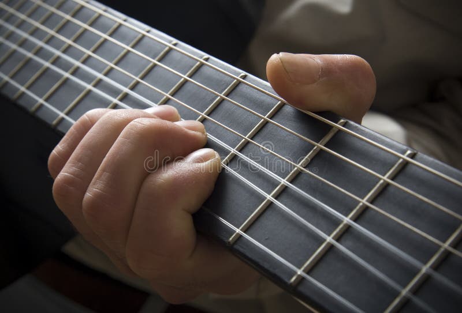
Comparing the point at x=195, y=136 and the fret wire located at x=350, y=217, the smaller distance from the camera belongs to the fret wire located at x=350, y=217.
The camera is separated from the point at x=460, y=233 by 7.0 inches.
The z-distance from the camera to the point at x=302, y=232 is 7.5 inches.
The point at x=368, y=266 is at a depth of 7.1 inches.
